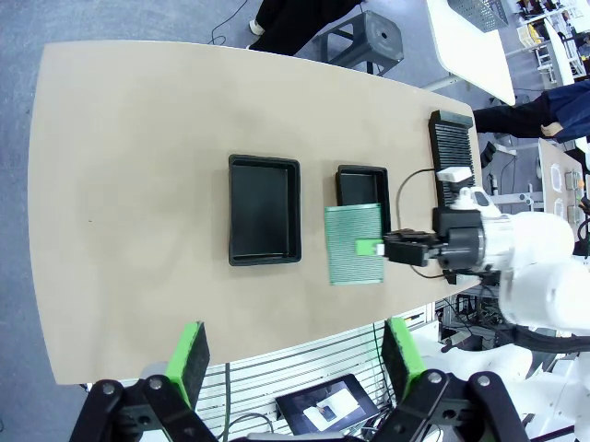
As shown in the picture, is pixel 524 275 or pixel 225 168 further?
pixel 225 168

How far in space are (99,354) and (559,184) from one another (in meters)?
2.262

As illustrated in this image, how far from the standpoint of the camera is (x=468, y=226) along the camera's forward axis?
42.3 cm

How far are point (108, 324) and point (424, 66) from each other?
257.2 cm

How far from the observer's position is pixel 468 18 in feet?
3.402

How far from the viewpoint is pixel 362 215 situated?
47.4cm

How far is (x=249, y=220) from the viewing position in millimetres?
596

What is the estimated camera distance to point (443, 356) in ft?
2.765

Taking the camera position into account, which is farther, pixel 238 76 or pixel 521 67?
pixel 521 67

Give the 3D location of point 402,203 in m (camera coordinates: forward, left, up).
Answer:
(0.786, -0.262, 0.052)

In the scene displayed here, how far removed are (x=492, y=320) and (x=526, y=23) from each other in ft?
14.775

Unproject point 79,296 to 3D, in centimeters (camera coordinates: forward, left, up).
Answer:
(44.9, 34.9, -11.6)

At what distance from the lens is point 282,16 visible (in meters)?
1.122

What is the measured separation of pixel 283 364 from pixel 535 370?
70.41 inches

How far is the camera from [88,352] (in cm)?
44.9

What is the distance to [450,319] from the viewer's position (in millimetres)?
2065

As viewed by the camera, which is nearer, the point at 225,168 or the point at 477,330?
the point at 225,168

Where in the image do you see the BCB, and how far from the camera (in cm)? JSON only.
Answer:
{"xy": [355, 244], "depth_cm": 48.0}
